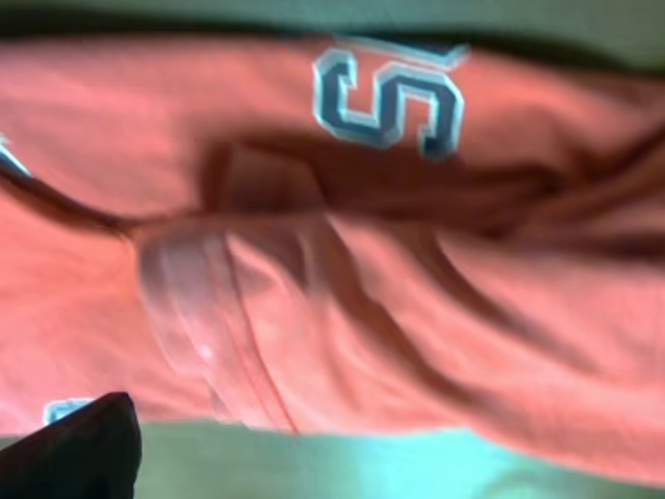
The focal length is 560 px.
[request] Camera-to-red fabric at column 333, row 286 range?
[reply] 180 mm
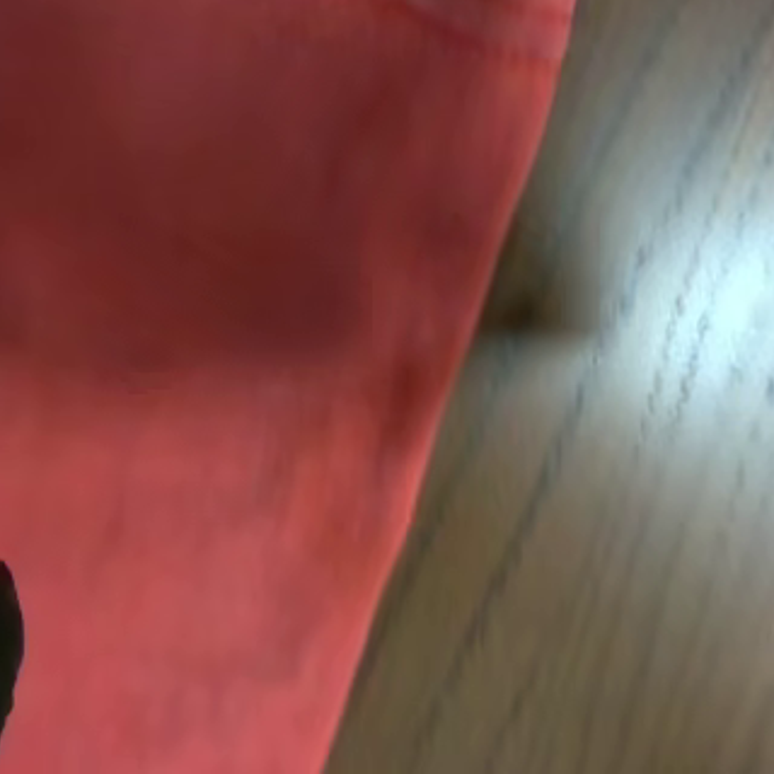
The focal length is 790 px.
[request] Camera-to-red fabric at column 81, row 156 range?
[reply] 115 mm
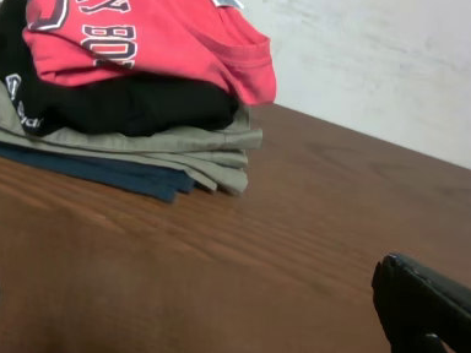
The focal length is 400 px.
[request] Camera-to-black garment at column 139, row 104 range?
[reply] 340 mm
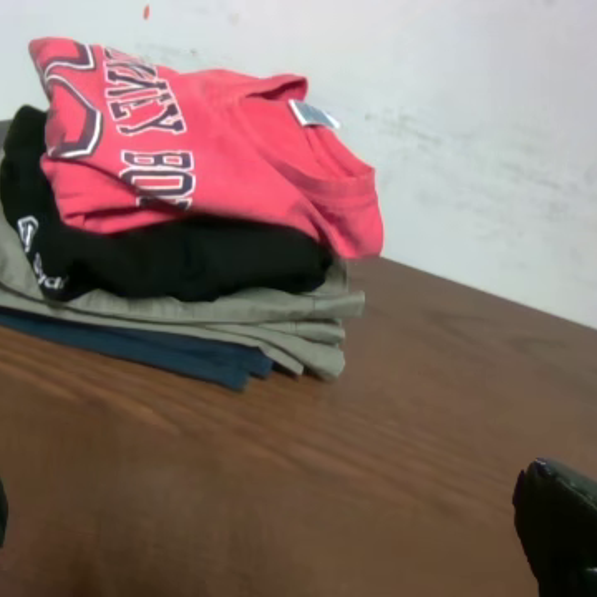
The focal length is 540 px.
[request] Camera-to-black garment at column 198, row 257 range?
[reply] 340 mm
